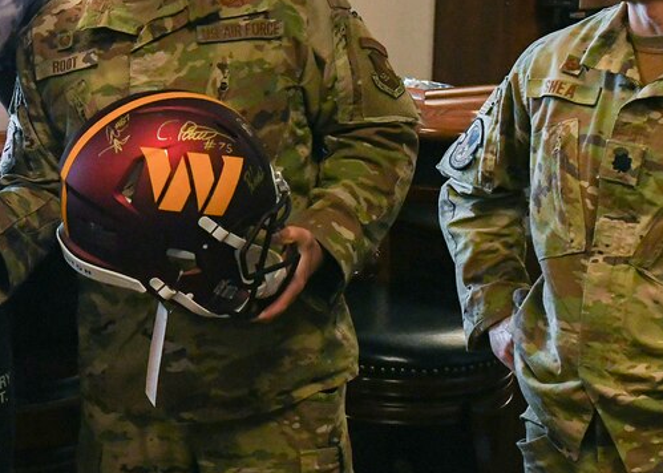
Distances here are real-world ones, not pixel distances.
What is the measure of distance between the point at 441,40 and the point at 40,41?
14.5 feet

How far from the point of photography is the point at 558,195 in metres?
1.67

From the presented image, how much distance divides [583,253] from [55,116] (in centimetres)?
74

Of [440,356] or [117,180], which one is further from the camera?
[440,356]

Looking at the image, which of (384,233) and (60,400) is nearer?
(384,233)

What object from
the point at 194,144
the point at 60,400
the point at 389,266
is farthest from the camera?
the point at 389,266

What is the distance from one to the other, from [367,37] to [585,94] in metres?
0.34

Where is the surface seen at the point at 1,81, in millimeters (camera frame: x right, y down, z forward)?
(-476, -223, 1819)

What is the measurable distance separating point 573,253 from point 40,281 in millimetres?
1047

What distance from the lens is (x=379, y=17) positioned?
592 cm

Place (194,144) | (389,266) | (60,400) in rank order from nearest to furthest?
(194,144)
(60,400)
(389,266)

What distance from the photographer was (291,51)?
68.7 inches

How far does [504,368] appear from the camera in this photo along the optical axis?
239 cm

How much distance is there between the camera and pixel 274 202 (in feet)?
5.20

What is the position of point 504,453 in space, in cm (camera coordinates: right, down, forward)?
(34, 43, 262)

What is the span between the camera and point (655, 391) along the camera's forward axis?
61.7 inches

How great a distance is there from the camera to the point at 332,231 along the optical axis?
67.0 inches

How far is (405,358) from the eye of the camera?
91.1 inches

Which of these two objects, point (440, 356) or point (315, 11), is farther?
point (440, 356)

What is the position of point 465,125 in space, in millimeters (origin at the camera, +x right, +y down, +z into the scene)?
(266, -221, 2553)

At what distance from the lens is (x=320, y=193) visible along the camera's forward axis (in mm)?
1750

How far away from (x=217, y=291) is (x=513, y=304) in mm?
475

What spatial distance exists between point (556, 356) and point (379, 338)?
0.70m
